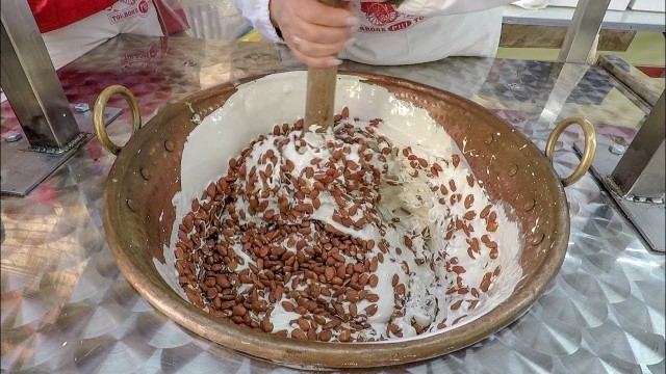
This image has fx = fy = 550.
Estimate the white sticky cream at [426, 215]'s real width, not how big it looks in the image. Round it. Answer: about 40 cm
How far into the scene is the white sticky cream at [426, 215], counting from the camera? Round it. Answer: about 90 cm
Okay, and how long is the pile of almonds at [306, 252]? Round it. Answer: about 49 cm
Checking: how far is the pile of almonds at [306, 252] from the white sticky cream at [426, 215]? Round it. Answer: about 21 cm
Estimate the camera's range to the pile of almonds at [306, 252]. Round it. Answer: about 84 cm
